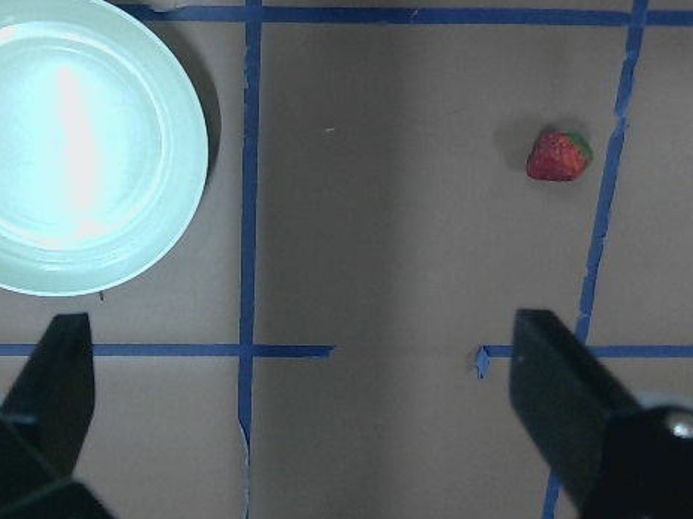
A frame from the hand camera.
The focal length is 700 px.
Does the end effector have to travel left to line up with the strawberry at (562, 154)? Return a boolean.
False
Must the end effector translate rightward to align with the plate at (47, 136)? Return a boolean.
False
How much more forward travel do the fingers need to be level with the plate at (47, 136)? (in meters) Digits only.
0.289
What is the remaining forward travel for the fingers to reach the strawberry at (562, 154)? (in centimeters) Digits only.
27.8
